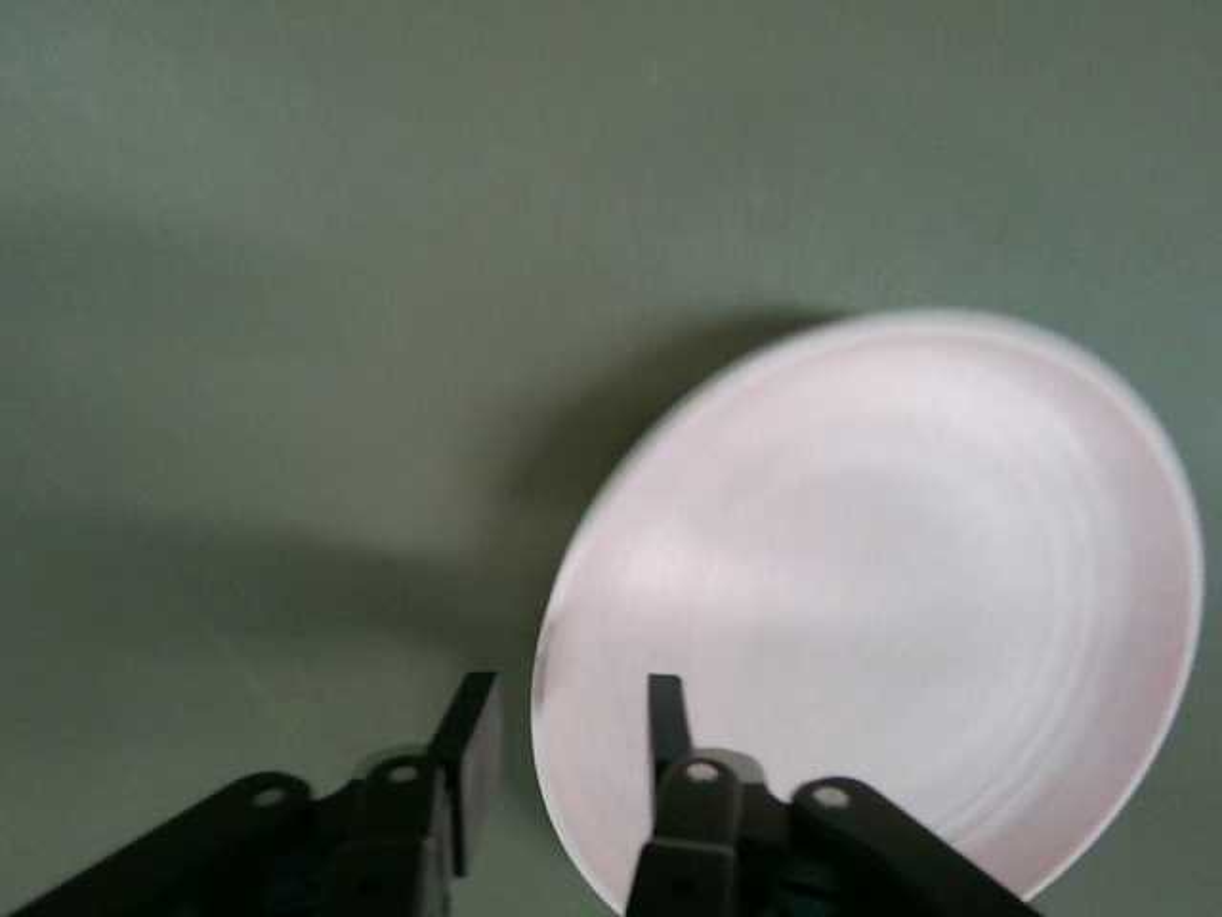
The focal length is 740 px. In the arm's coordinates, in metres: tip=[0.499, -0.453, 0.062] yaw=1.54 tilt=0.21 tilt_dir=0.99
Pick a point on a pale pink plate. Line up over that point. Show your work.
Pale pink plate: pixel (905, 545)
Going straight down, the gripper lands at: (560, 700)
Offset right in the picture ~ 0.101 m
Offset up in the picture ~ 0.029 m
Picture right, in the arm's axes = (cos(yaw), sin(yaw)) = (cos(1.54), sin(1.54)) = (0.031, 1.000)
Picture up, in the arm's axes = (-sin(yaw), cos(yaw)) = (-1.000, 0.031)
Move = offset right * picture right + offset up * picture up = 0.101 * (0.031, 1.000) + 0.029 * (-1.000, 0.031) = (-0.026, 0.102) m
Goal = tip + move = (0.499, -0.453) + (-0.026, 0.102) = (0.473, -0.351) m
Distance to move = sqrt((-0.026)**2 + 0.102**2) = 0.105 m
Lined up before the move (within 0.02 m)? 0.105 >= 0.02, so no
